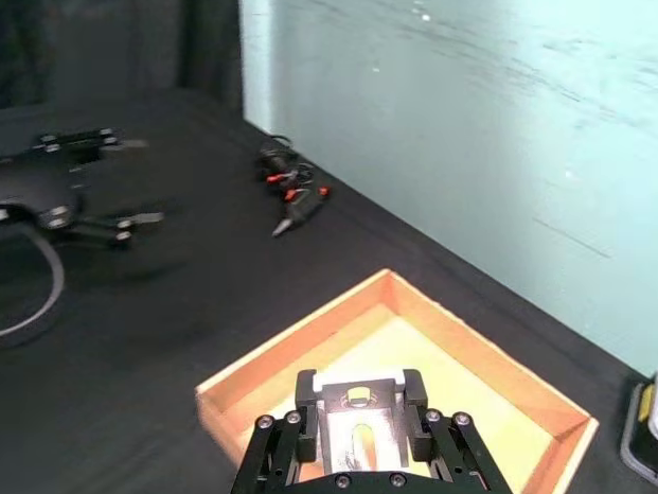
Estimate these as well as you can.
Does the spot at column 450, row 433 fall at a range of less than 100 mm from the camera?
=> Nope.
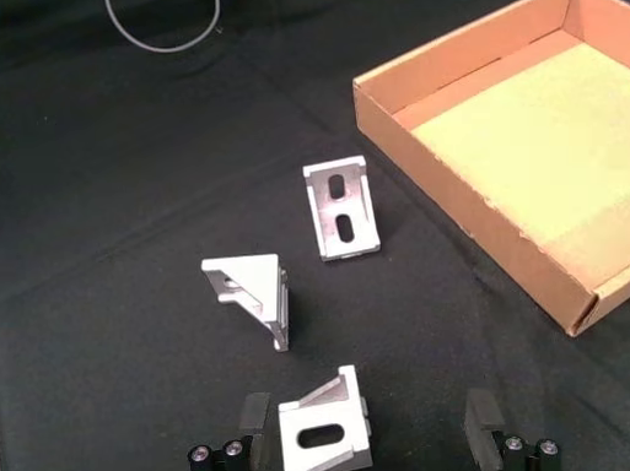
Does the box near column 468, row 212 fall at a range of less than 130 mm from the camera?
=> Nope.
